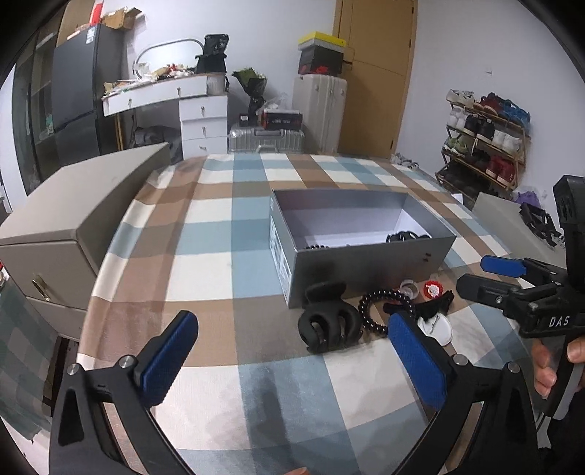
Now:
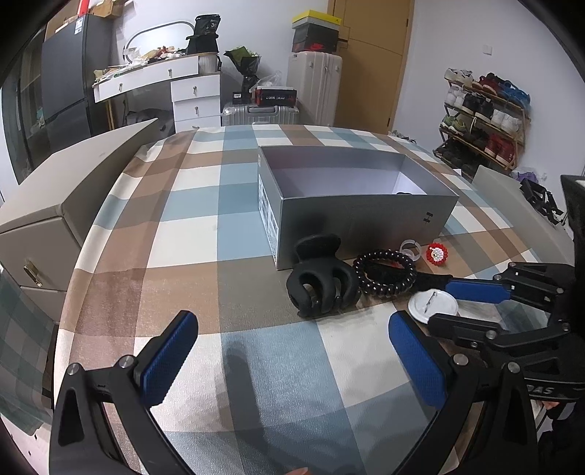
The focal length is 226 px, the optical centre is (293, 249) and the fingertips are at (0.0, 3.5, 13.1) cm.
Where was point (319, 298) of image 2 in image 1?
[326, 336]
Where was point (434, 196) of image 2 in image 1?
[432, 239]
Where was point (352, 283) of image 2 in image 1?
[355, 323]
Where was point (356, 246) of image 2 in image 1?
[361, 285]
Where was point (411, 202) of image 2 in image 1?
[412, 246]
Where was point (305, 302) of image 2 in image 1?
[313, 339]
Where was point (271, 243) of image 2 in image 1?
[282, 283]
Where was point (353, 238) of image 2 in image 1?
[358, 279]
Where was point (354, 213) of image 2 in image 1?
[359, 259]
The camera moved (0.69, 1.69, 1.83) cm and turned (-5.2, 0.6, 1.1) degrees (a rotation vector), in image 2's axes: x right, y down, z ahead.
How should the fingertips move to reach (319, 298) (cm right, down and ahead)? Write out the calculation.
In image 1: (326, 336)
Lens distortion: too large to triangulate
Estimated depth ≈ 13.9 cm
Right of the camera = (x - centre x) × depth / focal length = (319 - 293) × 13.9 / 226 = 1.6 cm
Down from the camera = (y - centre y) × depth / focal length = (298 - 249) × 13.9 / 226 = 3.0 cm
Offset = (right, down, depth) - fingertips = (1.6, 3.0, 13.9) - (0.0, 3.5, 13.1) = (1.6, -0.5, 0.8) cm
Between the fingers? maybe
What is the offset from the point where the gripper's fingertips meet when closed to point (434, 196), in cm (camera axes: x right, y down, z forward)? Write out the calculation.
In image 1: (432, 239)
Lens distortion: too large to triangulate
Estimated depth ≈ 16.4 cm
Right of the camera ≈ 12.3 cm
Down from the camera ≈ -4.7 cm
Offset = (right, down, depth) - fingertips = (12.3, -4.7, 16.4) - (0.0, 3.5, 13.1) = (12.3, -8.2, 3.3) cm
Between the fingers? no
